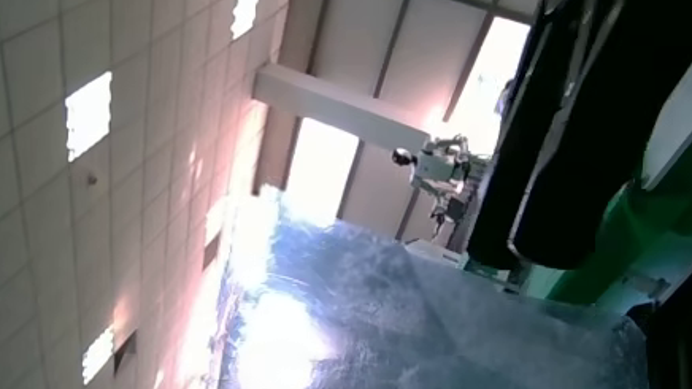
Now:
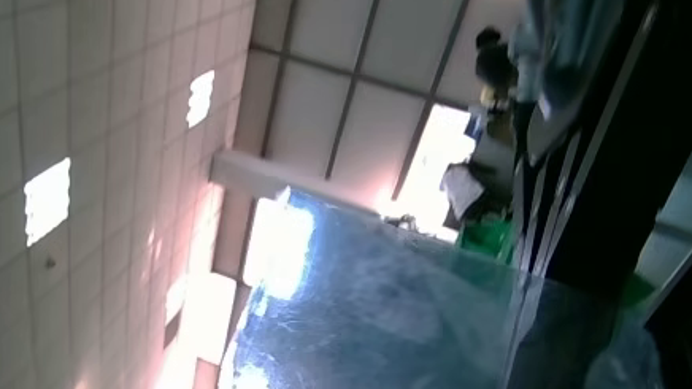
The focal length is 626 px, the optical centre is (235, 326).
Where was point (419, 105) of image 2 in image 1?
[479, 17]
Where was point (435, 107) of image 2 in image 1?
[496, 20]
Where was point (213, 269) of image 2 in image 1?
[254, 190]
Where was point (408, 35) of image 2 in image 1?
out of view
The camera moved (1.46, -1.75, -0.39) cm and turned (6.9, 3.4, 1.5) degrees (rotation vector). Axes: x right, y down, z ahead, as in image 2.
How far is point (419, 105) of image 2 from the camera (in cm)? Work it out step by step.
Match in image 1: (479, 17)
Lens distortion: small
With the camera's turn undone = (479, 17) rotated by (-6.9, -3.4, -1.5) degrees = (420, 106)
Parallax in x = 420 - 419 = 1 px, too small to triangulate
Depth ~ 527.0 cm
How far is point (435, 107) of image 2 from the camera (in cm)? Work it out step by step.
Match in image 1: (496, 20)
Lens distortion: small
With the camera's turn undone = (496, 20) rotated by (-6.9, -3.4, -1.5) degrees = (435, 108)
Parallax in y = 108 - 107 = 1 px, too small to triangulate
Depth ~ 524.5 cm
